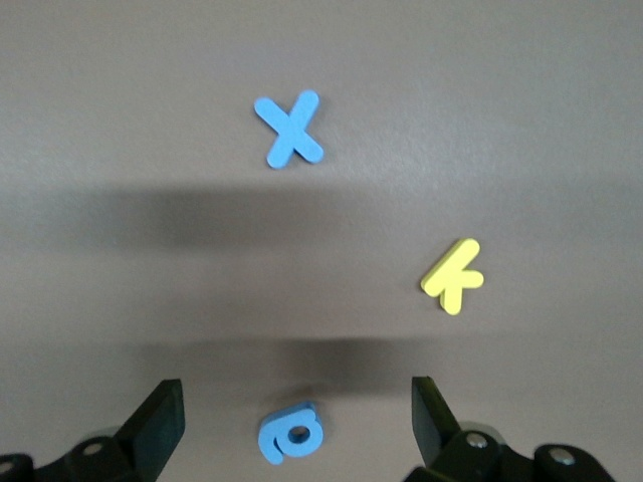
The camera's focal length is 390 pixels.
How far is the round blue letter at 292,435 from the end effector fingertips?
Answer: 5.1 cm, roughly.
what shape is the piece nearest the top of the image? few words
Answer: an X shape
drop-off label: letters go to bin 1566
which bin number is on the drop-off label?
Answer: The label says bin 1566.
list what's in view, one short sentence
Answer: Two blue letters, a yellow letter and two black gripper fingers are on or over a grey surface.
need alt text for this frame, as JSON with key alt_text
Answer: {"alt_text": "Colourful letter shapes on a plain grey surface, seen between black gripper fingers"}
